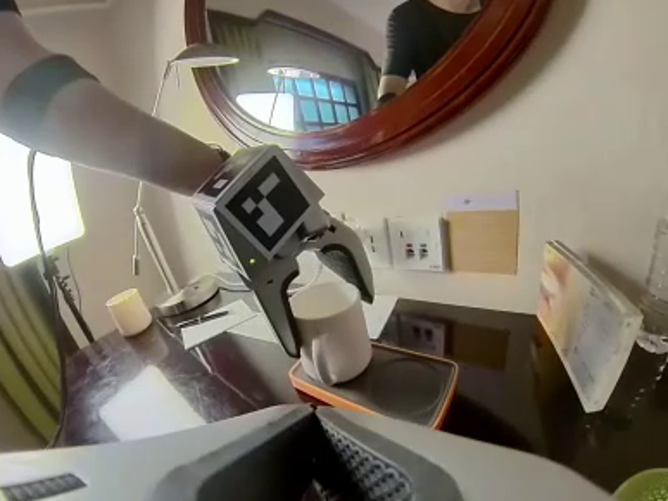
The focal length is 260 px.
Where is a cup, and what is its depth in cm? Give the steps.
Pixel: (332, 329)
Edge pixels: (302, 337), (366, 325)
Size in the image = sqrt((366 - 302)^2 + (337 - 325)^2) = 65 px
Actual size: about 6.8 cm
Distance = focal length * actual size / size in the image = 260 * 6.8 / 65 = 27.2 cm
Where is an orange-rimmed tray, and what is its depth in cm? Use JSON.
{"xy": [401, 384], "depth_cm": 25.5}
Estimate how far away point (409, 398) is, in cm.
23.5
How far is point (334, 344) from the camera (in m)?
0.254
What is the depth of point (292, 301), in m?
0.285
